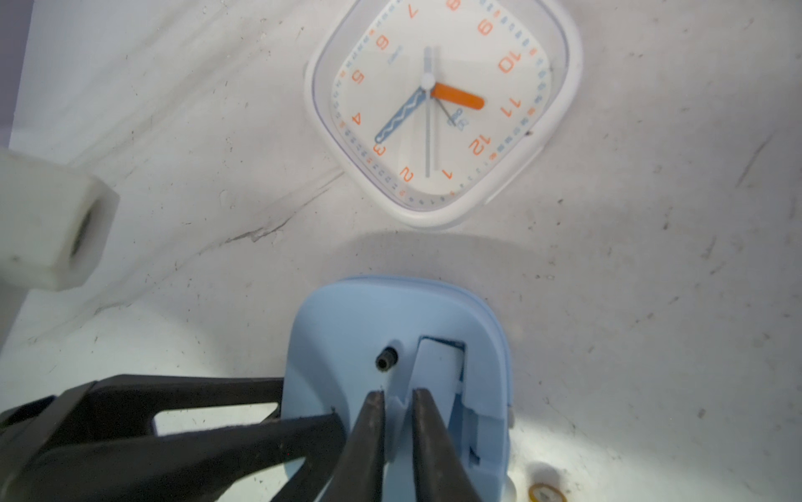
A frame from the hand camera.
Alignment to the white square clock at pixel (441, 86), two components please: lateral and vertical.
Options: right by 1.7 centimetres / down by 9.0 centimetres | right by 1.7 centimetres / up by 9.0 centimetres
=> right by 1.7 centimetres / up by 9.0 centimetres
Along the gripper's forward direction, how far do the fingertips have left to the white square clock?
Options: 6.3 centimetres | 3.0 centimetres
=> 6.3 centimetres
